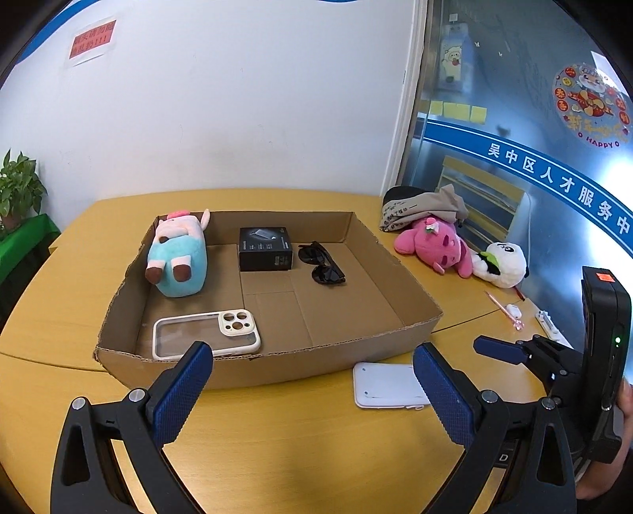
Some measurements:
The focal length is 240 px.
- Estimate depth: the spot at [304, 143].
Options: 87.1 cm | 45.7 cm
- 87.1 cm
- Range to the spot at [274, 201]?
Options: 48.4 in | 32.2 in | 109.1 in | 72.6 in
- 32.2 in
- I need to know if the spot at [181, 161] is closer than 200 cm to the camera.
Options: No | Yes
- Yes
